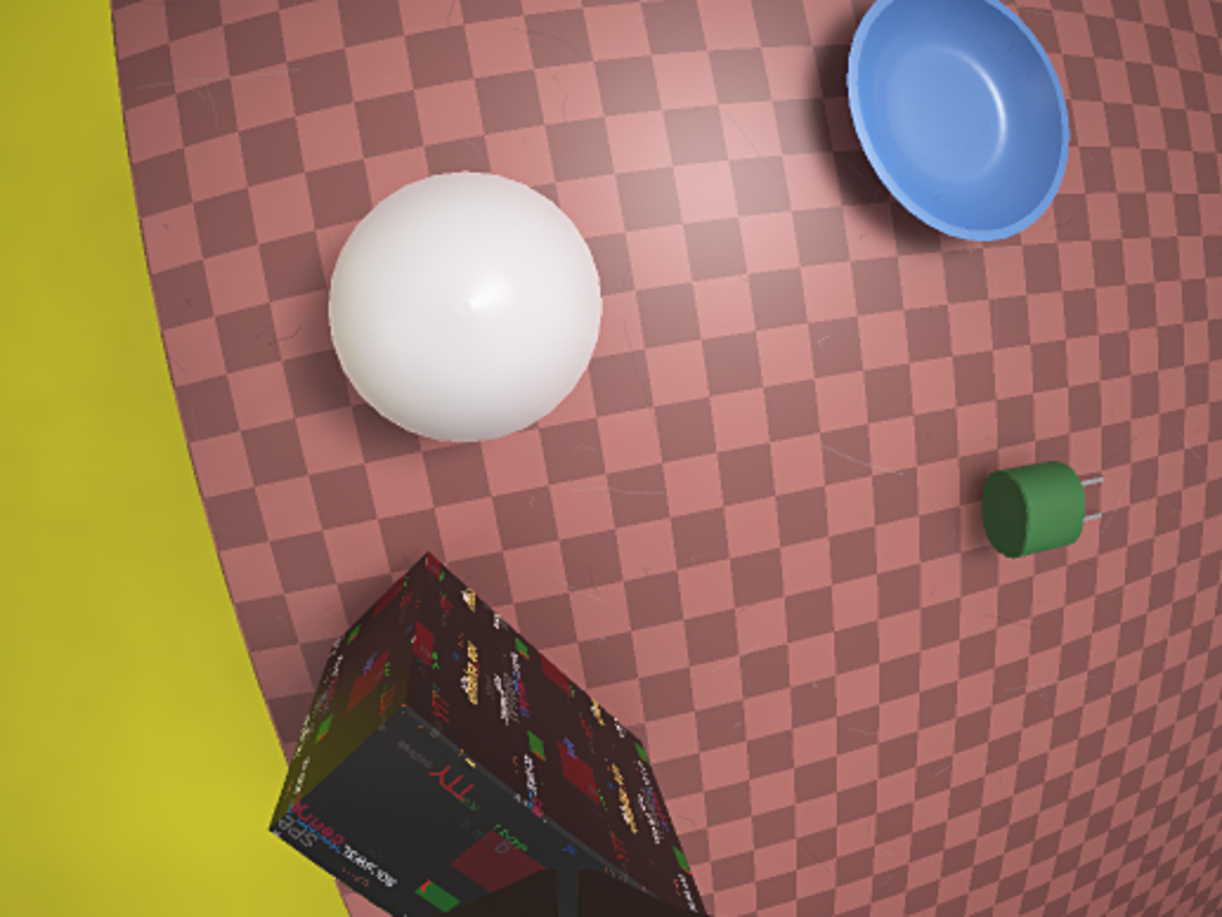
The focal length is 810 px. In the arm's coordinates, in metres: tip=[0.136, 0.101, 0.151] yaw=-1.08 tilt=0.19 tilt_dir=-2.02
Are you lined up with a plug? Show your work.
Plug: at (1036, 506)
Where the gripper would land: (520, 611)
Offset right in the image ≈ 0.157 m
Offset up in the image ≈ 0.032 m
Image right, in the arm's axes = (cos(yaw), sin(yaw)) = (cos(-1.08), sin(-1.08)) = (0.471, -0.882)
Image up, in the arm's axes = (-sin(yaw), cos(yaw)) = (0.882, 0.471)
Move = offset right × image right + offset up × image up = 0.157 × (0.471, -0.882) + 0.032 × (0.882, 0.471) = (0.102, -0.123) m
New position = tip + move = (0.136, 0.101) + (0.102, -0.123) = (0.238, -0.022) m
Length of the move = √(0.102² + (-0.123)²) = 0.160 m
Lined up (within 0.02 m)? 0.160 ≥ 0.02, so no
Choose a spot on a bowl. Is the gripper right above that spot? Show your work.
Bowl: at (958, 109)
Where the gripper would land: (520, 611)
Offset right in the image ≈ 0.137 m
Offset up in the image ≈ 0.153 m
Image right, in the arm's axes = (cos(yaw), sin(yaw)) = (cos(-1.08), sin(-1.08)) = (0.471, -0.882)
Image up, in the arm's axes = (-sin(yaw), cos(yaw)) = (0.882, 0.471)
Move = offset right × image right + offset up × image up = 0.137 × (0.471, -0.882) + 0.153 × (0.882, 0.471) = (0.199, -0.049) m
New position = tip + move = (0.136, 0.101) + (0.199, -0.049) = (0.335, 0.052) m
Length of the move = √(0.199² + (-0.049)²) = 0.205 m
Lined up (within 0.02 m)? 0.205 ≥ 0.02, so no
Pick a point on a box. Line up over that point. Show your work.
Box: at (469, 769)
Where the gripper would land: (520, 611)
Offset right in the image ≈ -0.015 m
Offset up in the image ≈ 0.006 m (measured parallel to the ground, though from here the point appears below the landing spot)
Image right, in the arm's axes = (cos(yaw), sin(yaw)) = (cos(-1.08), sin(-1.08)) = (0.471, -0.882)
Image up, in the arm's axes = (-sin(yaw), cos(yaw)) = (0.882, 0.471)
Move = offset right × image right + offset up × image up = -0.015 × (0.471, -0.882) + 0.006 × (0.882, 0.471) = (-0.002, 0.016) m
New position = tip + move = (0.136, 0.101) + (-0.002, 0.016) = (0.134, 0.117) m
Length of the move = √((-0.002)² + 0.016²) = 0.016 m
Lined up before the move (within 0.02 m)? 0.016 < 0.02, so yes
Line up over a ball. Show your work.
Ball: at (464, 306)
Where the gripper would land: (520, 611)
Offset right in the image ≈ -0.011 m
Offset up in the image ≈ 0.089 m
Image right, in the arm's axes = (cos(yaw), sin(yaw)) = (cos(-1.08), sin(-1.08)) = (0.471, -0.882)
Image up, in the arm's axes = (-sin(yaw), cos(yaw)) = (0.882, 0.471)
Move = offset right × image right + offset up × image up = -0.011 × (0.471, -0.882) + 0.089 × (0.882, 0.471) = (0.073, 0.052) m
New position = tip + move = (0.136, 0.101) + (0.073, 0.052) = (0.209, 0.153) m
Length of the move = √(0.073² + 0.052²) = 0.090 m
Lined up before the move (within 0.02 m)? 0.090 ≥ 0.02, so no
